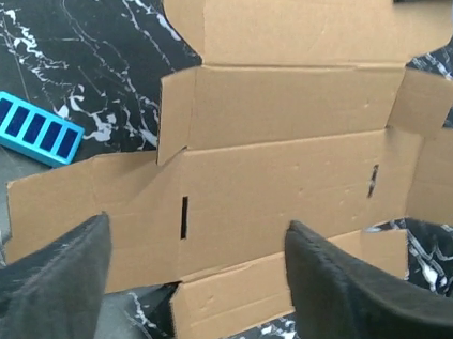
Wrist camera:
To line up the gripper with the small blue striped block at (16,124), which way, left or right, should the gripper be moved in the camera's view?
=> left
If air were blown at the cardboard at (304,122) from the photo's middle outward, which way would the cardboard at (304,122) be pushed, right or left?
=> right
Should a rope on the small blue striped block at (16,124) be pulled rightwards to centre it in the frame?
=> yes
